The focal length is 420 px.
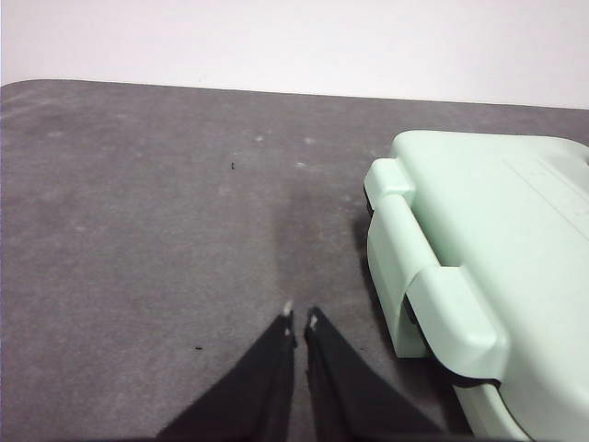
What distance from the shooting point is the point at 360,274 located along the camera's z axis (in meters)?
0.321

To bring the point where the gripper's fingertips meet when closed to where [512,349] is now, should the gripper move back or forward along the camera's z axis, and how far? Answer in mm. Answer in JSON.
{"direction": "forward", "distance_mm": 49}

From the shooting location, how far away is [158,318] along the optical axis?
0.882 ft

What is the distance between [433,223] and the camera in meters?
0.248

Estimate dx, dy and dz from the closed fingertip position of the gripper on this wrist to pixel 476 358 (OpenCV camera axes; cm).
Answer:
(7.3, 2.9, 5.6)

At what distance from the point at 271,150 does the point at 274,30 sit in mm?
248

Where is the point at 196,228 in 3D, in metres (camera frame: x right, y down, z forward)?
(-0.089, 0.006, 0.353)

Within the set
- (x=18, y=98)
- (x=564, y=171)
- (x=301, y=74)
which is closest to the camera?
(x=564, y=171)

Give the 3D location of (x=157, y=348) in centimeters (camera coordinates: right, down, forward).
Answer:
(-8.5, 7.5, 24.9)

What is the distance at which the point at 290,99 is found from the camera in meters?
0.671

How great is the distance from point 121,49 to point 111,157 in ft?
0.910

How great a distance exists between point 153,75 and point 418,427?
697 mm

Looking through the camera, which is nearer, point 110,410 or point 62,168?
point 110,410

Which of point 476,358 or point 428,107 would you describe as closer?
point 476,358

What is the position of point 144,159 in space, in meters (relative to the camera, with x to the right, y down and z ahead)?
(-0.168, -0.066, 0.450)

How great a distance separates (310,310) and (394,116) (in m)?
0.441

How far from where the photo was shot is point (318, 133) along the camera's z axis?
55.8 cm

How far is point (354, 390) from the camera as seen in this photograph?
0.077m

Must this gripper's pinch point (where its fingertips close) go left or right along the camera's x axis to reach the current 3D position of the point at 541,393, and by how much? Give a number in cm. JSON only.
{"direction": "right", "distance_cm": 8.9}

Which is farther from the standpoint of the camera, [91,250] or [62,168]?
[62,168]

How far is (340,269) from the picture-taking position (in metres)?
0.324

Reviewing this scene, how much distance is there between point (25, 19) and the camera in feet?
1.967

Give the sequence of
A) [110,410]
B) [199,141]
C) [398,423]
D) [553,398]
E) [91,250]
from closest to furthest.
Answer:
[398,423]
[553,398]
[110,410]
[91,250]
[199,141]

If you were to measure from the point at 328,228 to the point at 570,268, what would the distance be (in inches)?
7.86

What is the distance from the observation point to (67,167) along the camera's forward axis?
1.385ft

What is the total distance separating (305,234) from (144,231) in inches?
5.21

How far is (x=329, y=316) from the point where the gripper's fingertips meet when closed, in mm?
164
